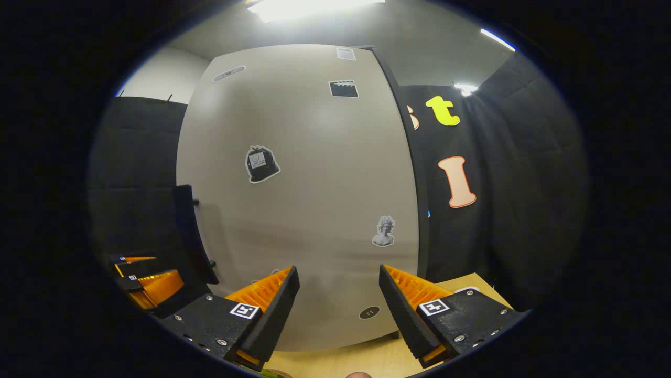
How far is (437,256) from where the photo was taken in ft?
2.23

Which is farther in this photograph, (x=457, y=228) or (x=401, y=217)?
(x=457, y=228)

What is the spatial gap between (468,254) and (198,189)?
3.527 feet

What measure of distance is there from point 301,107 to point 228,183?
15.3cm

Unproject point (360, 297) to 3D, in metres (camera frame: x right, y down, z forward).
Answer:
(0.039, 0.191, 0.220)

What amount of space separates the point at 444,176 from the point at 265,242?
89.2 centimetres

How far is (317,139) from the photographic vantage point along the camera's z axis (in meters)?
0.21

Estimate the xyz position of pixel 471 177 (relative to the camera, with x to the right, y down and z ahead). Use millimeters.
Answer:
(744, -98, 703)

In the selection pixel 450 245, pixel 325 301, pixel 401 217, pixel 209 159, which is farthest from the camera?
pixel 450 245

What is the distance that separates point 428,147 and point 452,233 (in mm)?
548

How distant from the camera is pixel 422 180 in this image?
0.26 metres

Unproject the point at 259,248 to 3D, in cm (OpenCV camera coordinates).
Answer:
(-9.2, 7.5, 17.6)

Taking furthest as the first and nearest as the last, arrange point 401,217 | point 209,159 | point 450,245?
point 450,245, point 401,217, point 209,159

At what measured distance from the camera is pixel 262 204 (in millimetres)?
182

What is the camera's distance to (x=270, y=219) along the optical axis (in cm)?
18.4

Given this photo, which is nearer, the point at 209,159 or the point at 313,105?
the point at 209,159

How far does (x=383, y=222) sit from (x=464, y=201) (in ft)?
2.47

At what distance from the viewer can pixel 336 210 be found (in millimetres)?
216

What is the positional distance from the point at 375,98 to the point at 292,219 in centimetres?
26.5

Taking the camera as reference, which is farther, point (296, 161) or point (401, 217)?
point (401, 217)

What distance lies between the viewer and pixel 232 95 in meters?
0.17

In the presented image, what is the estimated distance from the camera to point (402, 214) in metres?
0.25

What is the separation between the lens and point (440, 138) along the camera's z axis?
80.8cm
